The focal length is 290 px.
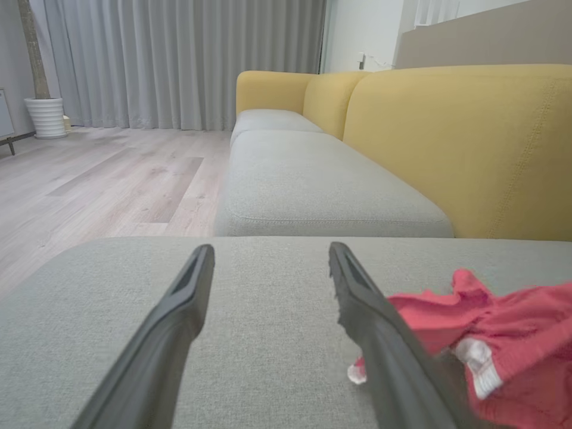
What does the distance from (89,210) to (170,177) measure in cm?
61.3

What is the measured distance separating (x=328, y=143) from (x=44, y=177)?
175.1 cm

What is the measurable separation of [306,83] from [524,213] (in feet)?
7.852

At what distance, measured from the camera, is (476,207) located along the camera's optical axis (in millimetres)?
694

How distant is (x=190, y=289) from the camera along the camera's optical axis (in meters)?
0.079

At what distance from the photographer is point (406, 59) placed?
5.400 ft

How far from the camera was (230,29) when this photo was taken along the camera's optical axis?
10.777 feet

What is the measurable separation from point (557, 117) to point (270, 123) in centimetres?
151.8

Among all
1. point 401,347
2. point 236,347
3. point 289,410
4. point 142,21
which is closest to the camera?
point 401,347

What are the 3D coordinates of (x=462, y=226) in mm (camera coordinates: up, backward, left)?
(-31, -730, -431)

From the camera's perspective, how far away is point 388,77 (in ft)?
4.001

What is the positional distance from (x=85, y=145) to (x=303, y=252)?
2.916m

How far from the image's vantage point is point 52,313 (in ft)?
0.934

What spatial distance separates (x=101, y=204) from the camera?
1410 millimetres

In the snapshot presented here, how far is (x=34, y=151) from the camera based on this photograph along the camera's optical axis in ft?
7.358

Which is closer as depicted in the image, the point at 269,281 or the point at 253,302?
the point at 253,302

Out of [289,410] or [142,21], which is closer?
[289,410]

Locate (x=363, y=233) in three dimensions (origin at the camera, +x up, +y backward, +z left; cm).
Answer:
(-4.3, -65.1, -16.9)

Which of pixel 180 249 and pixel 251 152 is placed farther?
pixel 251 152

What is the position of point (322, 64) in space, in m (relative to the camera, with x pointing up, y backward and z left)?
(1.692, -3.360, -0.403)

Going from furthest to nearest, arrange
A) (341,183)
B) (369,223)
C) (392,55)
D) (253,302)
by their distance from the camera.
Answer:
(392,55) > (341,183) > (369,223) > (253,302)

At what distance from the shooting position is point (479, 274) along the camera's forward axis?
1.281 feet
